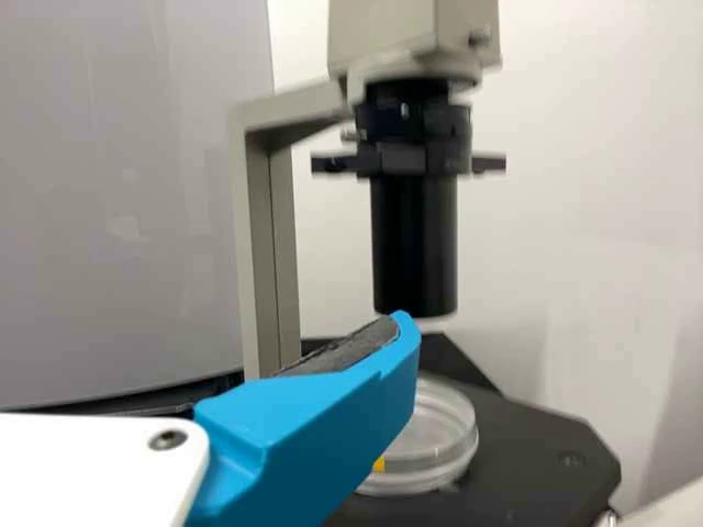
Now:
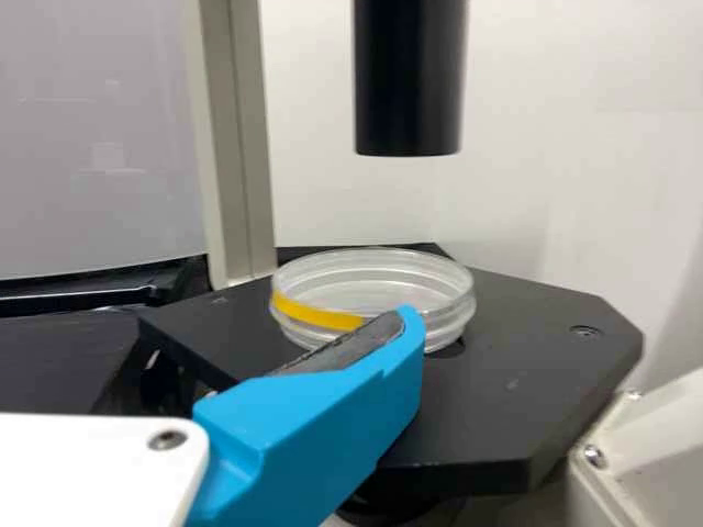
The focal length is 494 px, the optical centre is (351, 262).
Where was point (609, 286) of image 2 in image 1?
[605, 388]
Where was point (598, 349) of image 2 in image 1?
[581, 478]
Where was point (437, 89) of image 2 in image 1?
[437, 266]
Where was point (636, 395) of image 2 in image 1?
[614, 521]
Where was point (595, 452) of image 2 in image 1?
out of view
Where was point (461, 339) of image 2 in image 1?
[468, 472]
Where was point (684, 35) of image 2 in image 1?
[648, 172]
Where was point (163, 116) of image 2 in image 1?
[203, 254]
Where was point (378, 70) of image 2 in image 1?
[390, 253]
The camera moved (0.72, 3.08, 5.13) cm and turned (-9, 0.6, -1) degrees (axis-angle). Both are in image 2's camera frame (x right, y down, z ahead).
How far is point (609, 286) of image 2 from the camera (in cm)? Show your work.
Same point in image 1: (605, 388)
Lens distortion: small
With the camera's turn undone = (605, 388) rotated by (9, -0.6, 1) degrees = (590, 312)
Disparity in y = 312 - 286 = 26 px
Pixels from centre = 312 - 262 = 50 px
Depth = (focal length × move down - pixels from centre × move ahead) / disparity = (494 × 3.08 - 50 × 5.13) / 26 = (1521.52 - 256.5) / 26 = 1265.02 / 26 = 48.7 cm
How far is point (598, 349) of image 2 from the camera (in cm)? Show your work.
Same point in image 1: (581, 478)
Lens distortion: small
With the camera's turn undone = (581, 478) rotated by (9, -0.6, 1) degrees = (560, 394)
Disparity in y = 394 - 349 = 45 px
Pixels from centre = 394 - 262 = 132 px
Depth = (focal length × move down - pixels from centre × move ahead) / disparity = (494 × 3.08 - 132 × 5.13) / 45 = (1521.52 - 677.16) / 45 = 844.36 / 45 = 18.8 cm
